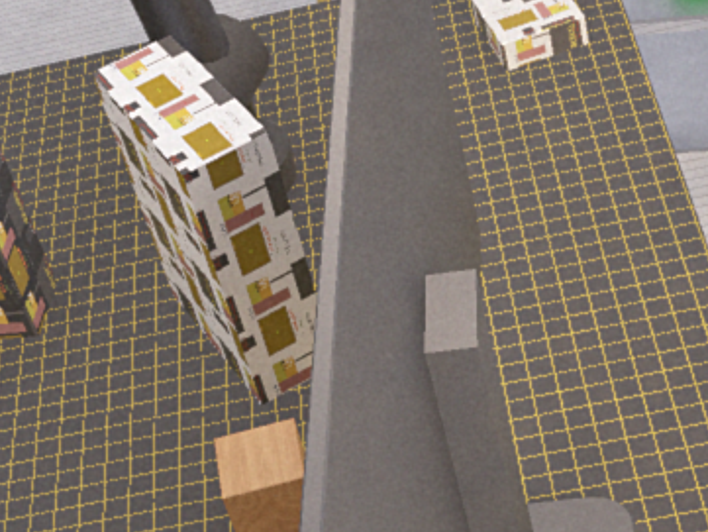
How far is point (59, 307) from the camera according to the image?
1.387 m

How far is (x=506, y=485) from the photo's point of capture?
0.921m

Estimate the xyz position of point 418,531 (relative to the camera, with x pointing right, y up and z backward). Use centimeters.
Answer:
(2.8, -11.3, -77.7)

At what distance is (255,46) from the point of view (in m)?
1.386

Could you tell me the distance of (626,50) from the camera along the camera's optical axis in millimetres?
1482

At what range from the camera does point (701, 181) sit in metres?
2.555

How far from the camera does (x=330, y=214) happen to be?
69.2cm

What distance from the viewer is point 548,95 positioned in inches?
57.42

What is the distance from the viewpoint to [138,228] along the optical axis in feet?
4.725

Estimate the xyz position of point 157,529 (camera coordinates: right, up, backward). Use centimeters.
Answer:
(-13.0, -17.4, -119.5)

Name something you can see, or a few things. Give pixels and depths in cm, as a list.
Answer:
- box (214,212): 115.3 cm
- block (261,483): 113.2 cm
